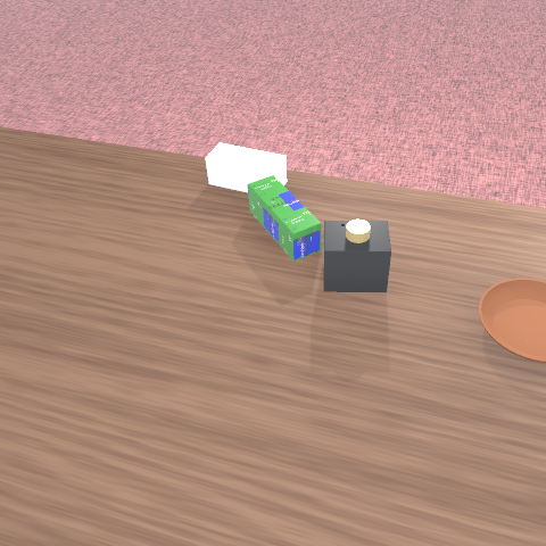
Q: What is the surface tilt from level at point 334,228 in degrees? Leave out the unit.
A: 0
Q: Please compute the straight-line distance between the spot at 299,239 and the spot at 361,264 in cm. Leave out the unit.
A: 8.4
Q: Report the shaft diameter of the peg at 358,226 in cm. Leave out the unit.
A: 2.5
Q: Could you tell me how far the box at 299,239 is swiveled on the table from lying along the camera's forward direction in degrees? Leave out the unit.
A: 26
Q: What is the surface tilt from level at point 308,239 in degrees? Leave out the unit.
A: 90
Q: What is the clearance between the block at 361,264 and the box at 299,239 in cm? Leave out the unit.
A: 1.5
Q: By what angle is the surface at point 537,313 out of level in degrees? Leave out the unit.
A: 0
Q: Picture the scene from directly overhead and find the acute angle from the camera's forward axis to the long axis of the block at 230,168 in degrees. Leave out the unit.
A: 65
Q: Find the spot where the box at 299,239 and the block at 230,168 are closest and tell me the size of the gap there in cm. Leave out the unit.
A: 0.7
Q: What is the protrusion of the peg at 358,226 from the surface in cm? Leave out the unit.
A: 1.2
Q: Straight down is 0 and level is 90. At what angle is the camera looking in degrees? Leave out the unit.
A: 47
